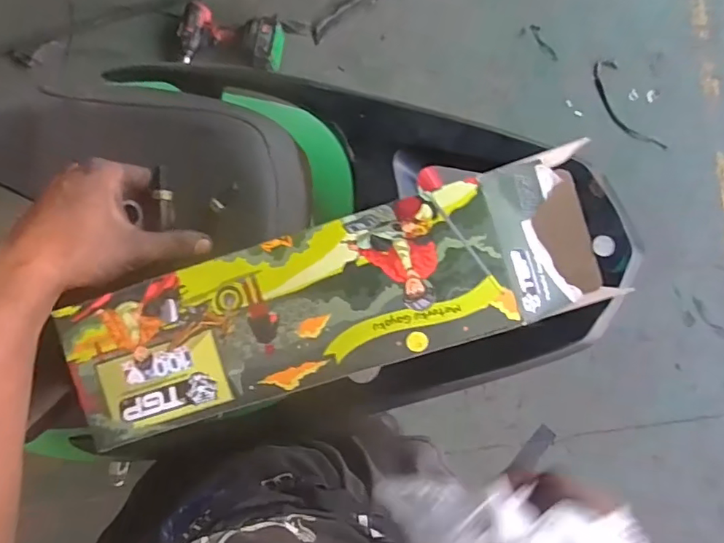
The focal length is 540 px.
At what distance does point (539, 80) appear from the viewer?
1348mm

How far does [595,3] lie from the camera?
133.7cm

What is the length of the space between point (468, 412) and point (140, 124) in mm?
990

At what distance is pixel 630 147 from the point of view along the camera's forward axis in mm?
1343

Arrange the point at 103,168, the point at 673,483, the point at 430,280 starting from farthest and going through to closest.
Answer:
the point at 673,483, the point at 103,168, the point at 430,280

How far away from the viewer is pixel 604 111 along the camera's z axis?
1.332 m

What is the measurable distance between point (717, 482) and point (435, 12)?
1.372 metres

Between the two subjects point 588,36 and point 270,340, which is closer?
point 270,340

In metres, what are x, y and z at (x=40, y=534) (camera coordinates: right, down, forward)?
(-0.454, 0.375, 0.788)

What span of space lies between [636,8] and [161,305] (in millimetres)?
1441

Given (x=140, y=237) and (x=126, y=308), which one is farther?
(x=140, y=237)

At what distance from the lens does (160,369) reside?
0.369 meters

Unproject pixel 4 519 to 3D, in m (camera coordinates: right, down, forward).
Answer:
(-0.211, 0.147, 0.331)

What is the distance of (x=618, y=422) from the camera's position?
3.997ft

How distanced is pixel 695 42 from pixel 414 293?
4.522ft

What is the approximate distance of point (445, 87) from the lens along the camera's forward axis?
1375mm

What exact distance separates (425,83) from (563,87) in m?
0.347

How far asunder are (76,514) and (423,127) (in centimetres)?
75.6

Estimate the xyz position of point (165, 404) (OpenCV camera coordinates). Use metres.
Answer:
(-0.130, 0.089, 0.367)

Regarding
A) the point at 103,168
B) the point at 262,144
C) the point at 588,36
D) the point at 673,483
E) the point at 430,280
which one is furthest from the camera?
the point at 588,36

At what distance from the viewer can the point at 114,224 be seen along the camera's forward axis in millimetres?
396

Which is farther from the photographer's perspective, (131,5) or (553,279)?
(131,5)

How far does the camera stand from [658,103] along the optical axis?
1.312 metres
